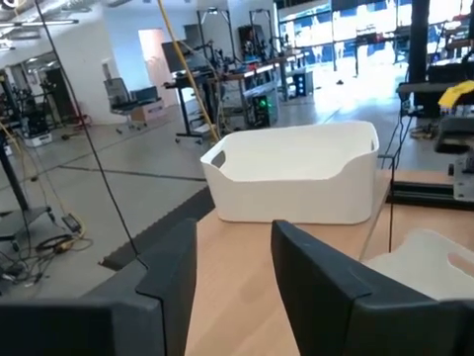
sideways alignment to the shelf basket at (x=295, y=183): 90 millimeters right
forward distance from the jaw tips along the tool axis to the shelf basket at (x=295, y=183): 233 millimeters
